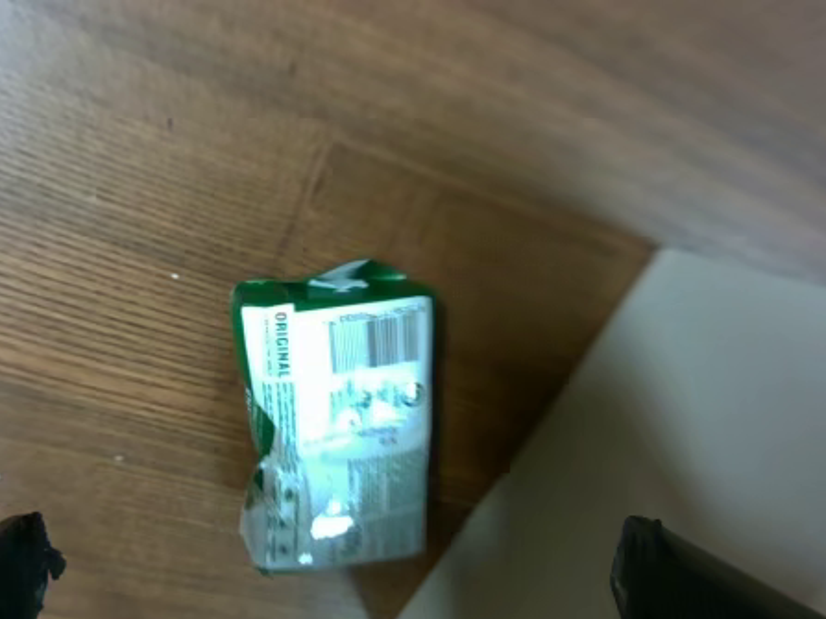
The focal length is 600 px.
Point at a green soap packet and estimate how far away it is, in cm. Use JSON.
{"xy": [337, 440], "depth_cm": 17.0}
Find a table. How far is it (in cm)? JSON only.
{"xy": [19, 220], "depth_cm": 16.7}
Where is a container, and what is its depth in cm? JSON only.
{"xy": [749, 425], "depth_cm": 15.0}
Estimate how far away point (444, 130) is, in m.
0.179
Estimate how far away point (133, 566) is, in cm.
20.8
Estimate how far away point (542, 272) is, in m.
0.200
